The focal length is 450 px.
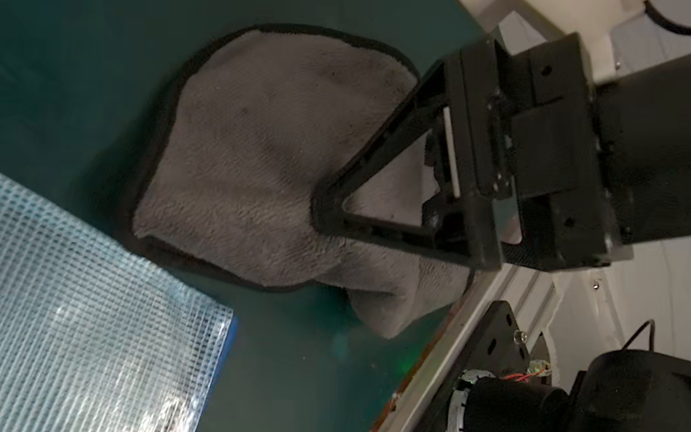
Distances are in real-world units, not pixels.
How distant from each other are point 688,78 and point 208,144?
163 millimetres

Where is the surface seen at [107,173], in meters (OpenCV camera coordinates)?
(-0.104, -0.018, 0.183)

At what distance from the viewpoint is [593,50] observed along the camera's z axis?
18.3 cm

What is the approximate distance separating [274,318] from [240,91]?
0.111 metres

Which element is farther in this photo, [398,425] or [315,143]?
[398,425]

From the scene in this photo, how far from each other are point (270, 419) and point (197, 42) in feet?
0.616

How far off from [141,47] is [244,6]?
0.227 ft

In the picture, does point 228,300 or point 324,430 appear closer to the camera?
point 228,300

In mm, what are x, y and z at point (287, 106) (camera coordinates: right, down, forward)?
(-29, -47, 216)

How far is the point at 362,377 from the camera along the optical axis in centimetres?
28.7

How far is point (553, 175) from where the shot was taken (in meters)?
0.159

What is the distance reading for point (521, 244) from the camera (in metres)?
0.170

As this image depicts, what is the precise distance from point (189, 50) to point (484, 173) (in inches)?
5.93

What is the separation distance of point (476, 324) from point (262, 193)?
254 mm

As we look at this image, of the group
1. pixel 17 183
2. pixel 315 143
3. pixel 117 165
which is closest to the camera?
pixel 17 183

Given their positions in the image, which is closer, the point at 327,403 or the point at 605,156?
the point at 605,156

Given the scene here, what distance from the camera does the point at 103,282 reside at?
17.2 cm

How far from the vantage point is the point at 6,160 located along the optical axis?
155 millimetres

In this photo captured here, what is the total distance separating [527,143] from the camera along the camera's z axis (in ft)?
0.533

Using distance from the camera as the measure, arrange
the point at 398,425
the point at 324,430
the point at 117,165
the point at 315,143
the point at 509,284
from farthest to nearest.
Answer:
the point at 509,284
the point at 398,425
the point at 324,430
the point at 315,143
the point at 117,165

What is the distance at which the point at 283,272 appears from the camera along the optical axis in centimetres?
20.4

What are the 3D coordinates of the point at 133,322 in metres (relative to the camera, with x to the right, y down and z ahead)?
(-0.093, 0.043, 0.179)

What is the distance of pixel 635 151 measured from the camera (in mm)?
165
